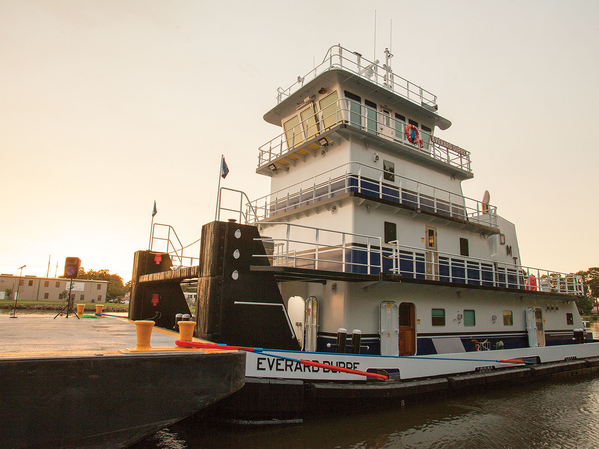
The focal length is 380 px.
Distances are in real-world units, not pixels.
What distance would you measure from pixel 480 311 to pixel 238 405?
35.4 feet

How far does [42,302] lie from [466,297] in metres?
52.2

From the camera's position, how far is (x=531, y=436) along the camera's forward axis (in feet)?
29.3

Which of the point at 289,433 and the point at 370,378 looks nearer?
the point at 289,433

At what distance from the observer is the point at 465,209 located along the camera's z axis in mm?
17199

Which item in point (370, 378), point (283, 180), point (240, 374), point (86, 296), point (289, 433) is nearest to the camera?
point (240, 374)

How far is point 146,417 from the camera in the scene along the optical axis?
5.46 meters

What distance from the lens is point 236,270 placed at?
28.8 ft

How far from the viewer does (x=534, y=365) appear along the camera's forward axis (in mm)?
14625

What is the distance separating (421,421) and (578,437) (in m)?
3.55

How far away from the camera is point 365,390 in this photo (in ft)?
31.4

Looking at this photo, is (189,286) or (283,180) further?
(283,180)

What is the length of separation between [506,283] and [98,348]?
1453cm

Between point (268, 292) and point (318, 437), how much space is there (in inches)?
129

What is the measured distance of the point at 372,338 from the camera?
1147 cm

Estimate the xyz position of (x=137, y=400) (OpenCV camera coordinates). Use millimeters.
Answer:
(-2296, 2490, 5419)

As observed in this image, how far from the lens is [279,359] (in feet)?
27.8

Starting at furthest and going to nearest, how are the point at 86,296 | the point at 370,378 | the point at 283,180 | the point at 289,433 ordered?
1. the point at 86,296
2. the point at 283,180
3. the point at 370,378
4. the point at 289,433

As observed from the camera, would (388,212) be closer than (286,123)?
Yes

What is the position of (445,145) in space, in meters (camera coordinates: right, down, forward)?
(6.73, -3.62, 17.59)

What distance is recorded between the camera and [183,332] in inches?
267

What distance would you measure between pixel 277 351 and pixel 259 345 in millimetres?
507

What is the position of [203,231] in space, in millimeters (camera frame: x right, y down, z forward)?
(-2319, 156, 9238)
